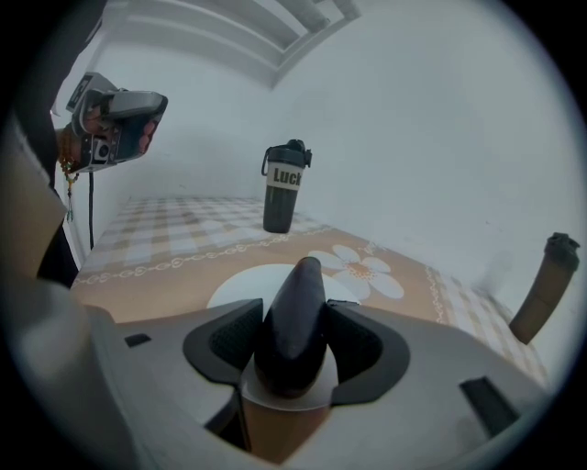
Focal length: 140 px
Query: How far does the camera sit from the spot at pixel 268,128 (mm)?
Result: 666 mm
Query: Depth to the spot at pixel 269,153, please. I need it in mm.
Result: 275 mm
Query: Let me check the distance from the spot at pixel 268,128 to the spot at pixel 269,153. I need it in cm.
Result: 58.5 cm
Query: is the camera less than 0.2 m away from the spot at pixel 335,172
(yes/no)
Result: no
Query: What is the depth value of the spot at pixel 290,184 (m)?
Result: 0.289 m
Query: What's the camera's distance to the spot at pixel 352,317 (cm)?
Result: 7.2 cm
